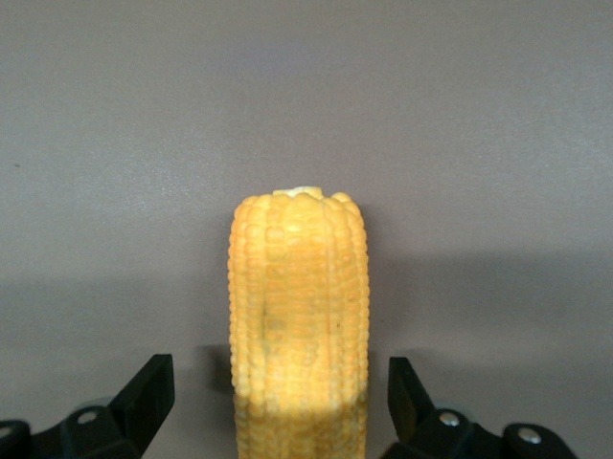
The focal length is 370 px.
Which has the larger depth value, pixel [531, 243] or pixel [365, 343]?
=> I'd go with pixel [531, 243].
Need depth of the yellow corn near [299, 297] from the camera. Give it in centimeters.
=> Somewhere near 11.8 centimeters.
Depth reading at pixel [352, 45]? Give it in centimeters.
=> I'd say 16.0 centimeters.
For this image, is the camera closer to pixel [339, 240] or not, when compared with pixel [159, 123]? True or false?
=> True.
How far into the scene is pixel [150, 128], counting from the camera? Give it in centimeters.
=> I'd say 16.6 centimeters.
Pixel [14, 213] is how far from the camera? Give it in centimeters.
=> It's 17.0 centimeters away.
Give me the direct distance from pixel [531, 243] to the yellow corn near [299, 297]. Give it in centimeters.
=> Just about 10.6 centimeters.
